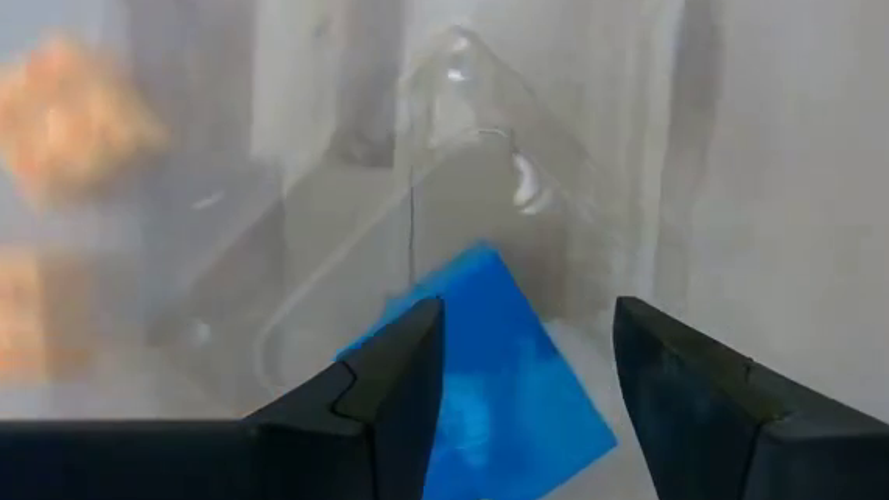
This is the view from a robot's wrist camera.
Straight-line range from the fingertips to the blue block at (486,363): 40 mm.
